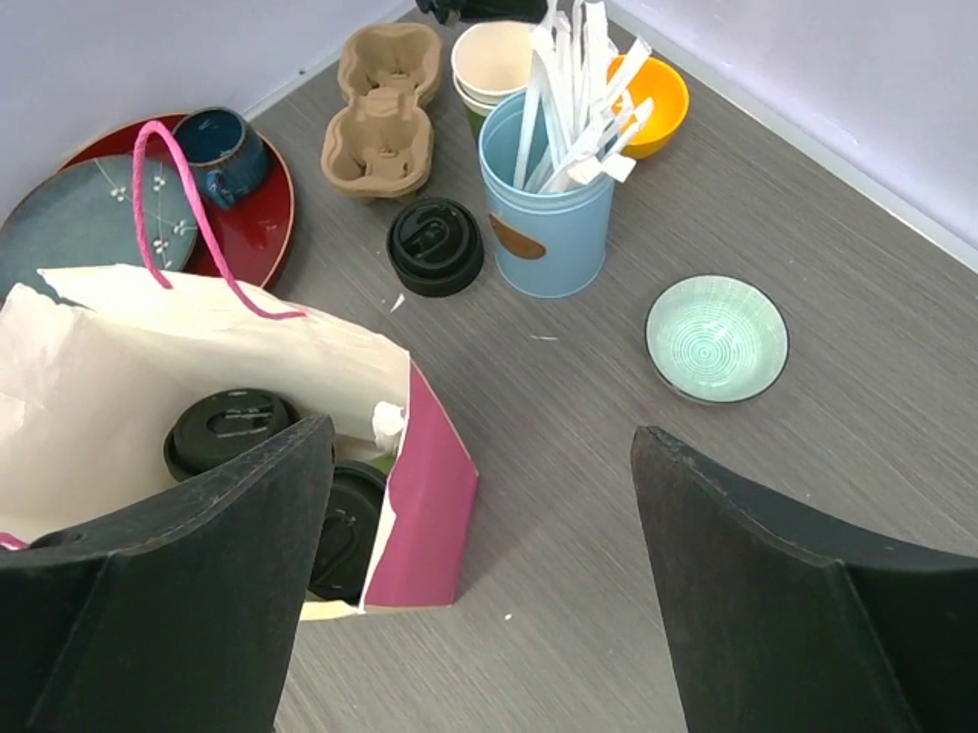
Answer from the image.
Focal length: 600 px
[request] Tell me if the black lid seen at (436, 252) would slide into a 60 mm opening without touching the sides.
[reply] No
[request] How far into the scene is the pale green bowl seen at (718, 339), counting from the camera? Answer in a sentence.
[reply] Its depth is about 508 mm.
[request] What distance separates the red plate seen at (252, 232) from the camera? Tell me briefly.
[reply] Roughly 615 mm.
